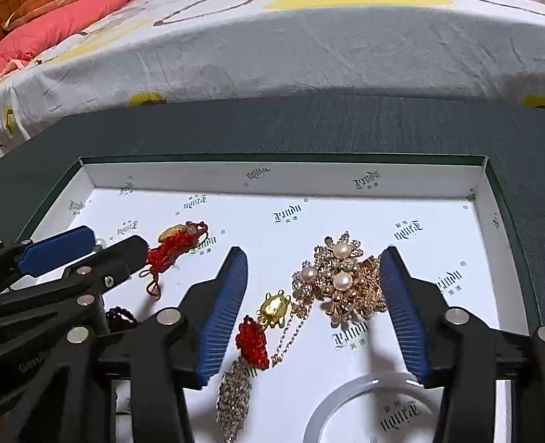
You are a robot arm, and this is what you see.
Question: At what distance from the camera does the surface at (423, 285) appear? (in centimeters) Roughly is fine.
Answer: 9

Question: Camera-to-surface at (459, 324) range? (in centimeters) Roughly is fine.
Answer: 7

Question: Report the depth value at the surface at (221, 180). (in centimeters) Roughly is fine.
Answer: 23

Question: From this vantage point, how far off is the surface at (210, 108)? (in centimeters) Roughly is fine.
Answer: 37

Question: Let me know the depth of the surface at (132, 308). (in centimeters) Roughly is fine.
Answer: 18

